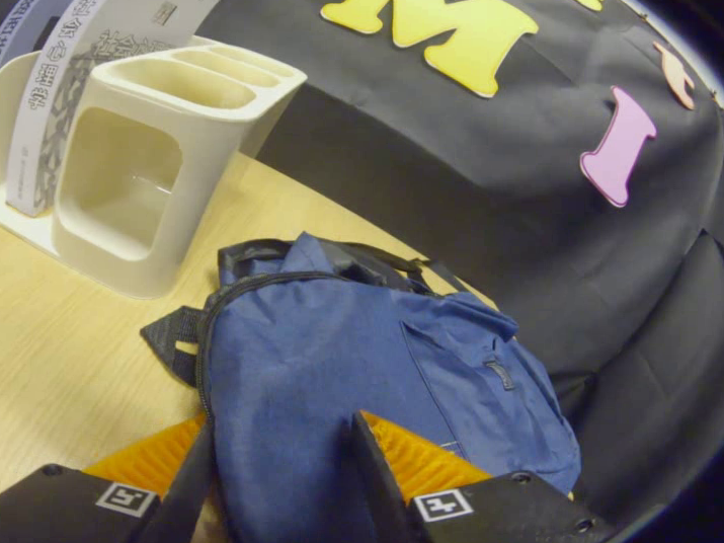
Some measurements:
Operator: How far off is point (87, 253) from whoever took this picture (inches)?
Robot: 6.8 in
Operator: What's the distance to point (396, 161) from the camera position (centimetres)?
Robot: 59.0 cm
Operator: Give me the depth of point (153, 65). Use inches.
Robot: 6.8 in
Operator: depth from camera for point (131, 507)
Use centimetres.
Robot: 4.4 cm
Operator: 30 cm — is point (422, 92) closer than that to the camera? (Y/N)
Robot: N
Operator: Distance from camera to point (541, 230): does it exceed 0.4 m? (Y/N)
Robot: Y
